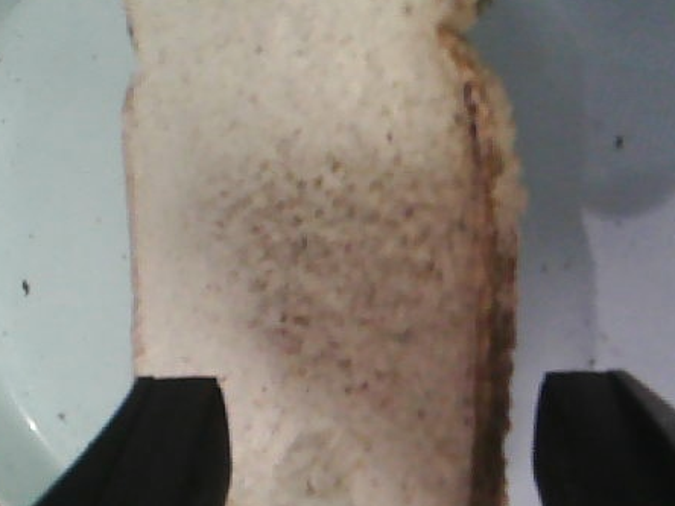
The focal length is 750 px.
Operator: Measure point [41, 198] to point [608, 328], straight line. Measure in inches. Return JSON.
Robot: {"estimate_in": 6.9}
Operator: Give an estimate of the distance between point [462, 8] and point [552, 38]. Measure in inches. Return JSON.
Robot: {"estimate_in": 1.4}
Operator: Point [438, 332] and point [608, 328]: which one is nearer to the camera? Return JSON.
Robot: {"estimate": "point [438, 332]"}
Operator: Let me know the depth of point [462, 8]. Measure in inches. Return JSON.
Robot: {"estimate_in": 4.9}
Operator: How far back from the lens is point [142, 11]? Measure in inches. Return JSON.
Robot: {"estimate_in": 6.7}
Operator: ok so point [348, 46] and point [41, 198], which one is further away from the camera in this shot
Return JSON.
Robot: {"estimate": "point [41, 198]"}
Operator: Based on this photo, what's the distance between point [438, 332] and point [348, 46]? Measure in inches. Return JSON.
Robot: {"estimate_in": 2.1}
